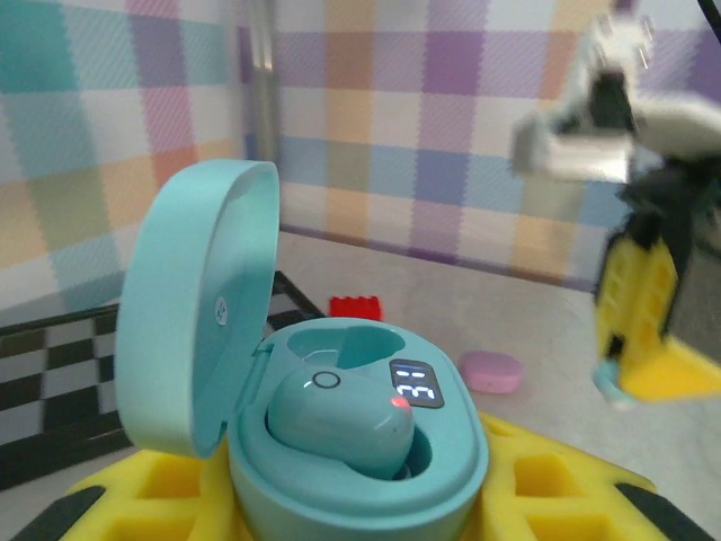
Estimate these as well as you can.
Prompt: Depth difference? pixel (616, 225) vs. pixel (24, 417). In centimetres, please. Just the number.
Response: 32.7

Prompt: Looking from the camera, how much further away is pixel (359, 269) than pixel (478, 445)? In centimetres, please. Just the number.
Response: 62.0

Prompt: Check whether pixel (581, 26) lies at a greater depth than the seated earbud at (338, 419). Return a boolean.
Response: True

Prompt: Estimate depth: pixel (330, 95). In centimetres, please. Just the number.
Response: 77.4

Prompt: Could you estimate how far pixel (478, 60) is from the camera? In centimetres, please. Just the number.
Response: 65.7

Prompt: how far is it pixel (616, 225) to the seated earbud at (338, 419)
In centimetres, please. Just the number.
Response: 72.2

